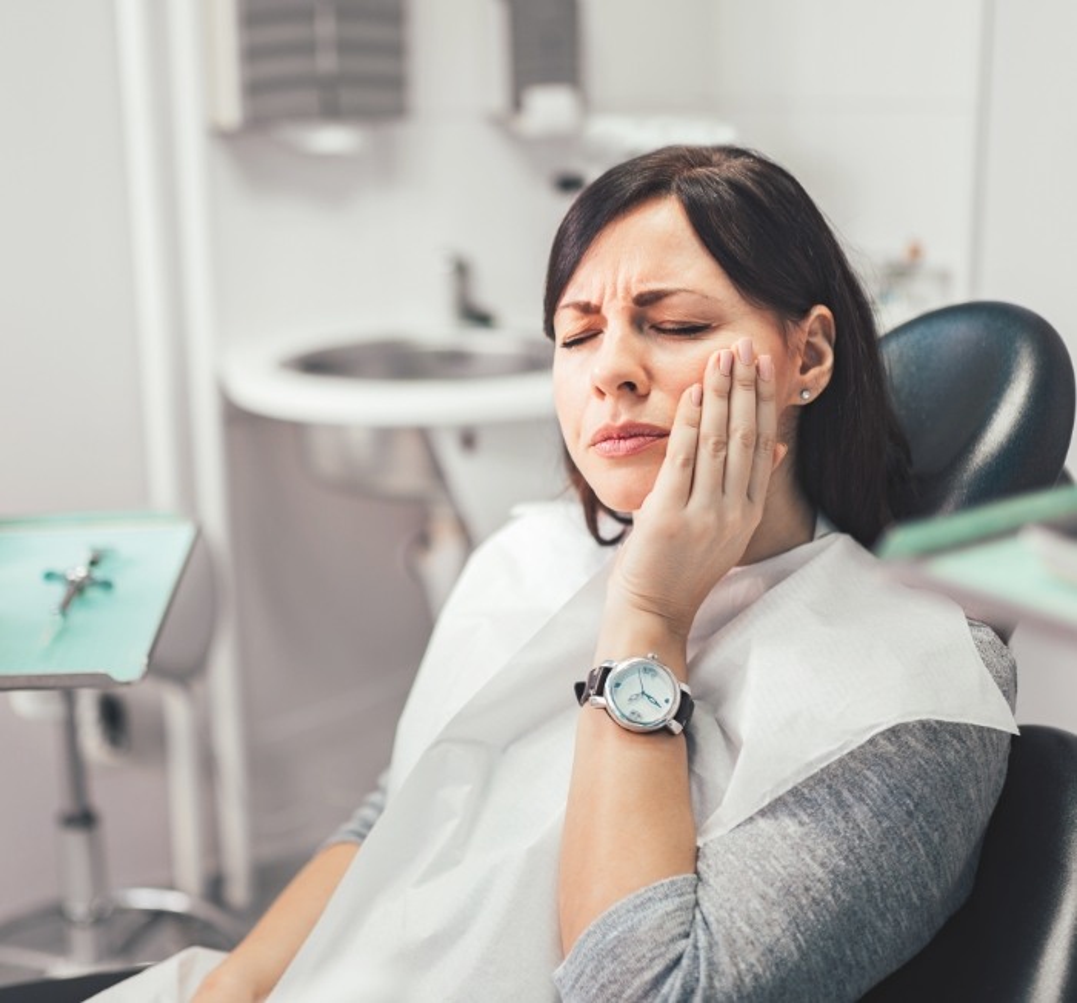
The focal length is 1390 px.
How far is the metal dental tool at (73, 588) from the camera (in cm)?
137.3
